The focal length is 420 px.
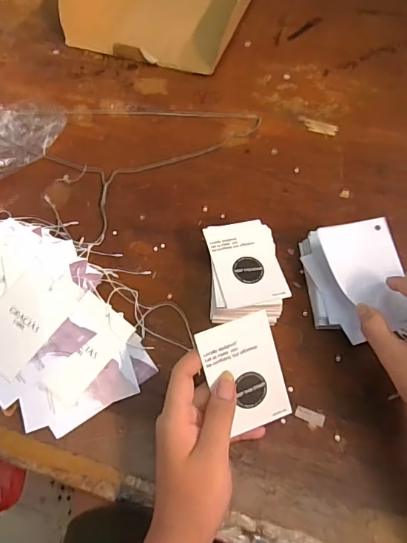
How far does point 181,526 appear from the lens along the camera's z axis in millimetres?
284

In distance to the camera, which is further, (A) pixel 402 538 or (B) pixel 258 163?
(B) pixel 258 163

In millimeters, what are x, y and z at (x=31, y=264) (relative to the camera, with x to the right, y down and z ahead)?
(-168, -7, 405)

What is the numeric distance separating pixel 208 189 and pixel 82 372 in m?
0.254

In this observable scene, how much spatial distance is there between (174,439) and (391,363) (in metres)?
0.172

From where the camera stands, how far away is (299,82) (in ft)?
1.993

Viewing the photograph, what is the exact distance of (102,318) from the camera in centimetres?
40.0

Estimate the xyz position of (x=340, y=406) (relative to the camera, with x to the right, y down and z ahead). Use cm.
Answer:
(12.0, 11.8, 39.3)

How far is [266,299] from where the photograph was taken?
0.396m

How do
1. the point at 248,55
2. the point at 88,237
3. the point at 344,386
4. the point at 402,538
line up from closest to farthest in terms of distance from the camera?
the point at 402,538 < the point at 344,386 < the point at 88,237 < the point at 248,55

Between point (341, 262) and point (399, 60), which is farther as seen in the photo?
point (399, 60)

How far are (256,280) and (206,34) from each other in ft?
1.424

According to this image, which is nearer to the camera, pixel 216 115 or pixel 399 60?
pixel 216 115

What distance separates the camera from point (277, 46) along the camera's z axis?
64.6cm

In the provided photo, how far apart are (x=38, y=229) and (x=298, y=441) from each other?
1.038 feet

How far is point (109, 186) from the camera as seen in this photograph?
500 mm

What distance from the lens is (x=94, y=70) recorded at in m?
0.613

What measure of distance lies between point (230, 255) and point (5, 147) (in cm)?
33.2

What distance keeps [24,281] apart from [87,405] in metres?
0.130

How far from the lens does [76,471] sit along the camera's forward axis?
1.147 feet

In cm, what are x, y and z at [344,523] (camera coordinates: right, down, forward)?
(10.7, 19.2, 34.9)

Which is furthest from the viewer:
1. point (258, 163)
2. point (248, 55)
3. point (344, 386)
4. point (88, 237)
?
point (248, 55)

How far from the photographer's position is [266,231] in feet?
1.429
